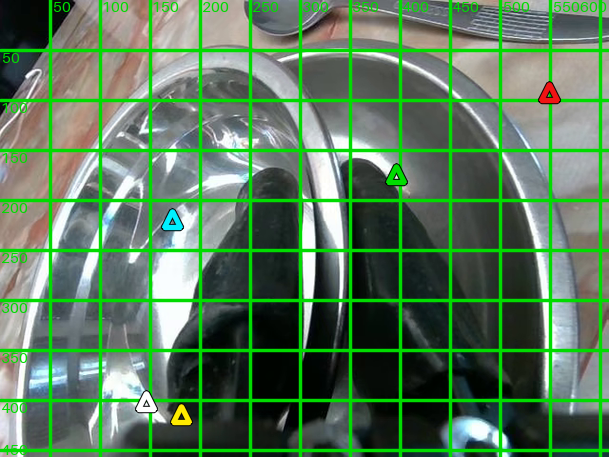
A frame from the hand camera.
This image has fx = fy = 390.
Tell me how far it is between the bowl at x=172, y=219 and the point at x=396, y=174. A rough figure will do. about 9 centimeters
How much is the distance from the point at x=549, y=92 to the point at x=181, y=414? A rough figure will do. about 13 centimeters
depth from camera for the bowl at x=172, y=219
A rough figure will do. about 16 centimeters
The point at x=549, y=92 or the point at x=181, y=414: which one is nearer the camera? the point at x=181, y=414
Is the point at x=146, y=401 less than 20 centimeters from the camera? yep
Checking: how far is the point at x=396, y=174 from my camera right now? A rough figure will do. about 13 centimeters
